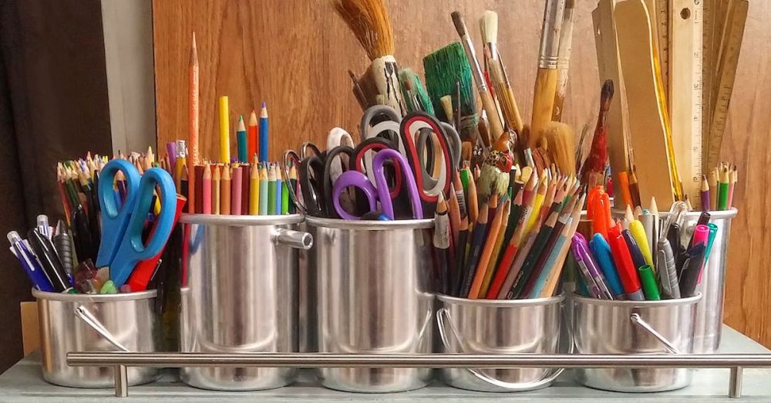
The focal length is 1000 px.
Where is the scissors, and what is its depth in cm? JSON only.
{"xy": [133, 218], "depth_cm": 80.5}
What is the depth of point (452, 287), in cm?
83.3
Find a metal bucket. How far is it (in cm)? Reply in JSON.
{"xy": [240, 296], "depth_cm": 82.2}
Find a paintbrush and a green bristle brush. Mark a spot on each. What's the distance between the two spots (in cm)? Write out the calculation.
Paintbrush: at (478, 76), depth ≈ 89.8 cm
Green bristle brush: at (447, 82), depth ≈ 90.6 cm
Offset in the image plane ≈ 2.8 cm
Depth offset = 90.6 - 89.8 = 0.8 cm
Total distance = √(offset in the image plane² + depth offset²) = √(2.8² + 0.8²) = 2.9 cm
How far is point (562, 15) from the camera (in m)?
0.904
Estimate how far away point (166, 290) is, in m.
0.863
